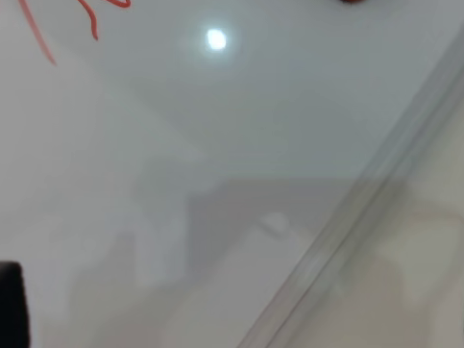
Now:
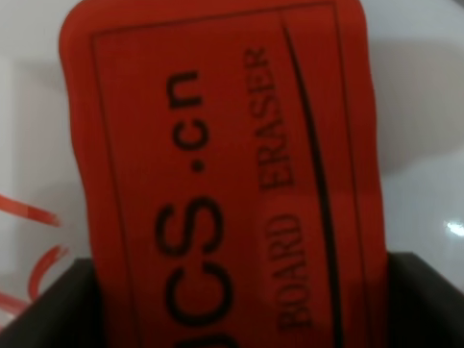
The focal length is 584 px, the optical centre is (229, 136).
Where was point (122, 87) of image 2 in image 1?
out of view
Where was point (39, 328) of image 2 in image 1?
on the gripper
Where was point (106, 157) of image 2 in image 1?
out of view
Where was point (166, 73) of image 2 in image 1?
out of view
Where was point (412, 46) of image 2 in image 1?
out of view
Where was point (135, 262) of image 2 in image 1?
out of view
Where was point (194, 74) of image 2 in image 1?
out of view
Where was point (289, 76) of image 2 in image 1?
out of view
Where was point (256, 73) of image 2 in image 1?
out of view
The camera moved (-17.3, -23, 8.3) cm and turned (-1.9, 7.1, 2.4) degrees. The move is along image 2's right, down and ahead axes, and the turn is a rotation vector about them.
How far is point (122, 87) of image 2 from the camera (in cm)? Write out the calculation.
Match in image 1: out of view, so can't triangulate
Depth ≈ 10.3 cm
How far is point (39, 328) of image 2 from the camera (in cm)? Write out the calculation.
Match in image 1: it moves with the camera, so can't triangulate
Depth ≈ 9.2 cm
